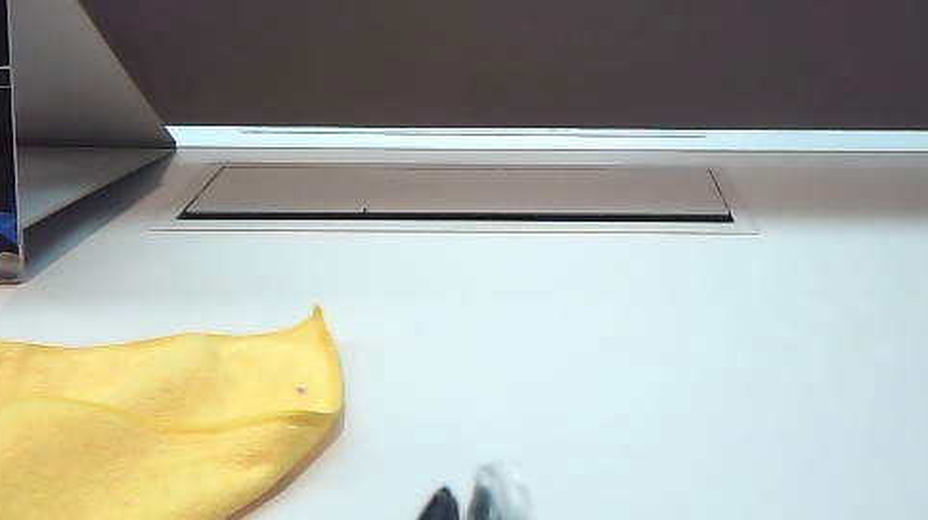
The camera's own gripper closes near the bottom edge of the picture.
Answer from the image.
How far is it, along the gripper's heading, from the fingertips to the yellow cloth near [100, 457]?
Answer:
For the fingertips to be even with the yellow cloth near [100, 457], the arm must advance 16.3 centimeters.
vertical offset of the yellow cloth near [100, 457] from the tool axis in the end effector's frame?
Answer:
In the end effector's frame, the vertical correction needed to align with the yellow cloth near [100, 457] is 19.1 centimeters down.
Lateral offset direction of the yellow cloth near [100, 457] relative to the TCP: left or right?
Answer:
In the photo, the yellow cloth near [100, 457] is found to the left of the gripper.
